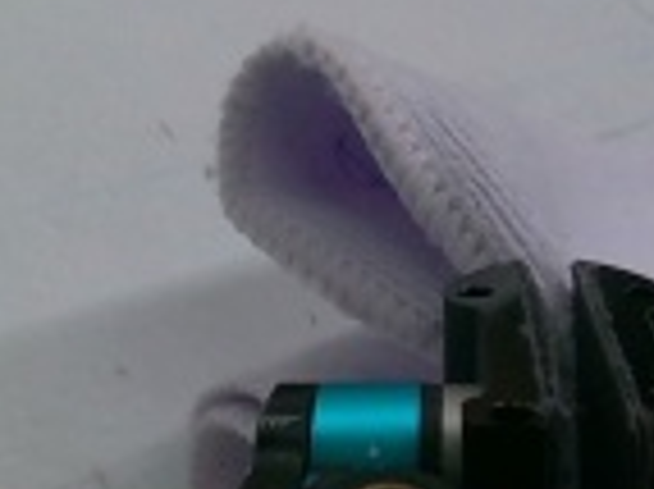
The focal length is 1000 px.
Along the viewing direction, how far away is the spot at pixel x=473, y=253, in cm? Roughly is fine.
Approx. 13 centimeters
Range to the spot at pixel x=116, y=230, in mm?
Approx. 199 millimeters
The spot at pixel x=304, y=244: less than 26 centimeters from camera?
Yes
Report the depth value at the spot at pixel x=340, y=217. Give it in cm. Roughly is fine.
Approx. 16 centimeters
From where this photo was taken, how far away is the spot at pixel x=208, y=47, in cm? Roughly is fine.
Approx. 25 centimeters
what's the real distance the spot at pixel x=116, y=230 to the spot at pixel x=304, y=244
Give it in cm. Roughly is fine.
Approx. 5 centimeters
